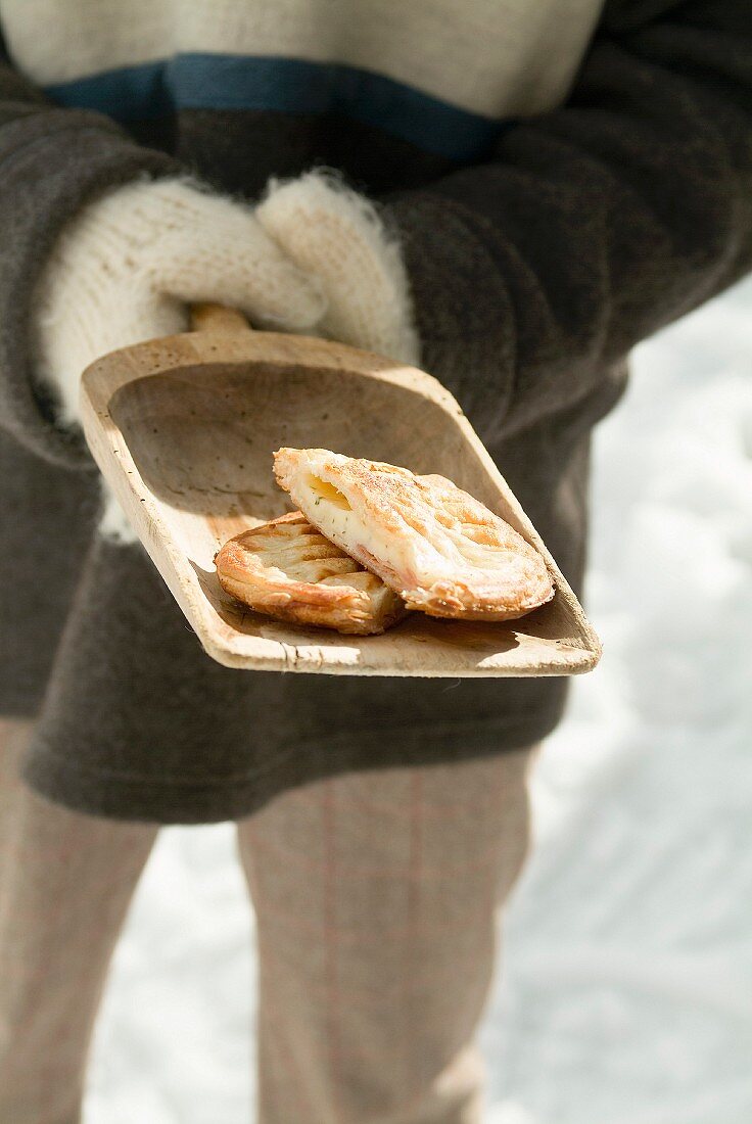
1. In the real world, how long is the browned crust at pixel (429,520)? A rough figure will do.
13 centimetres.
2. How far is it from the browned crust at pixel (429,520) over to the wooden scoop at pixel (225,489)? A rough figure will do.
12 centimetres.
